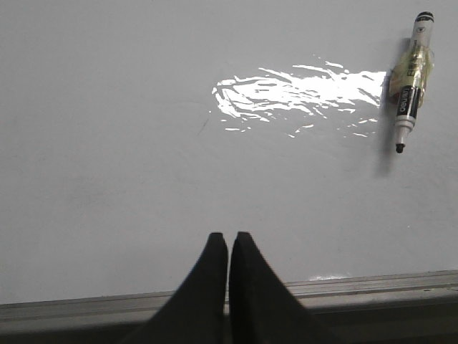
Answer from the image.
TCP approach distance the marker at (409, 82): 186 millimetres.
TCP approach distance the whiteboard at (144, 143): 171 millimetres.
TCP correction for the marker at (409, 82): 146 millimetres right, 29 millimetres up.
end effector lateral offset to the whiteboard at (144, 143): 65 millimetres left.
